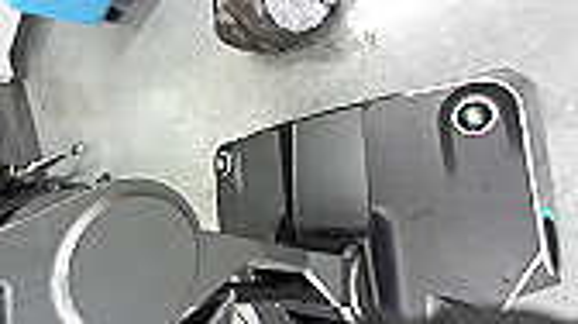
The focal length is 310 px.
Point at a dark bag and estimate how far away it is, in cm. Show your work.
Pixel: (245, 29)
Edges: (215, 25), (321, 25)
Size in the image = 321 − 215 = 106 px
Physical size ≈ 28.1 cm
Depth = focal length × physical size ÷ size in the image = 310 × 28.1 ÷ 106 = 82.2 cm
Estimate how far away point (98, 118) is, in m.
1.74
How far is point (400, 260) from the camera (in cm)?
49.9
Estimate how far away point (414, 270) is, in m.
0.49
